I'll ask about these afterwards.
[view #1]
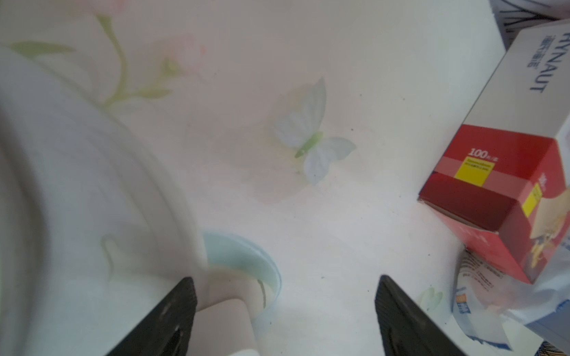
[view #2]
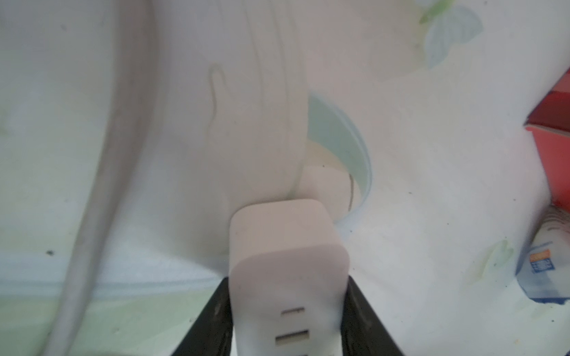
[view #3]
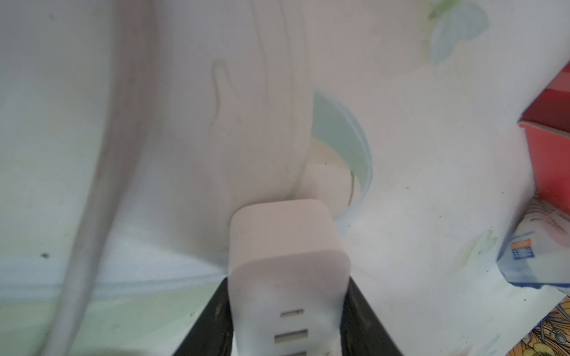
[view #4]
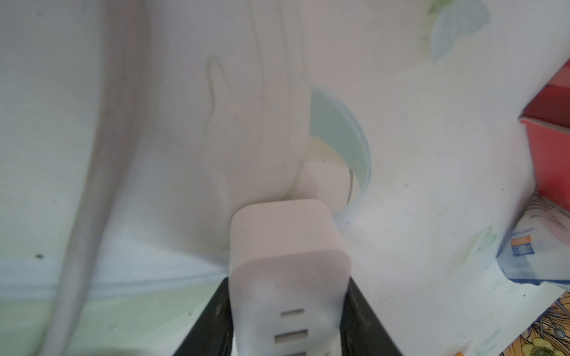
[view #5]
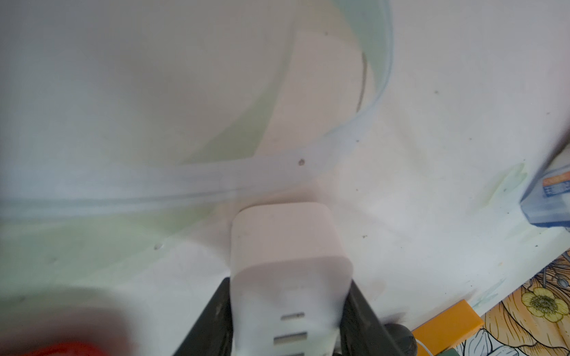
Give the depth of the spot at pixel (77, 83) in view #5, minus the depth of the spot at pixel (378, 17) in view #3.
-25 millimeters
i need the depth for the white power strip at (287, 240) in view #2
about 74 millimeters
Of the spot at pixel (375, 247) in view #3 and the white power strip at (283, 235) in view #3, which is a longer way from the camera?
the spot at pixel (375, 247) in view #3
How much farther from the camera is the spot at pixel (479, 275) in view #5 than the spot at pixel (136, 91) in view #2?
232 millimeters
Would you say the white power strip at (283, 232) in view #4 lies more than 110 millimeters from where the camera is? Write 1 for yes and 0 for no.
0
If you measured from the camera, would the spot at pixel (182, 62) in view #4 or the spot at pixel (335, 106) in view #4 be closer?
the spot at pixel (182, 62) in view #4
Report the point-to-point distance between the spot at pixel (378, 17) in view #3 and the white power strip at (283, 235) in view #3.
about 76 millimeters
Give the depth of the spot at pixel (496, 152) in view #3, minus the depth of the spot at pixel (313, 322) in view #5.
56 millimeters
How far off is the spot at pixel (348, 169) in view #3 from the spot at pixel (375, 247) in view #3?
about 60 millimeters
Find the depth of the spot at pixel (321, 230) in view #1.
about 129 millimeters
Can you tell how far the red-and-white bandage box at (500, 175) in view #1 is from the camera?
about 127 millimeters
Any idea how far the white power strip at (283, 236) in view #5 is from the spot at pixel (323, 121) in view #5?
about 39 millimeters
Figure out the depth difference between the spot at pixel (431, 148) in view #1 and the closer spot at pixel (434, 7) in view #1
about 32 millimeters
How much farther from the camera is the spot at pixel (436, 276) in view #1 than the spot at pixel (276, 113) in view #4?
124 millimeters
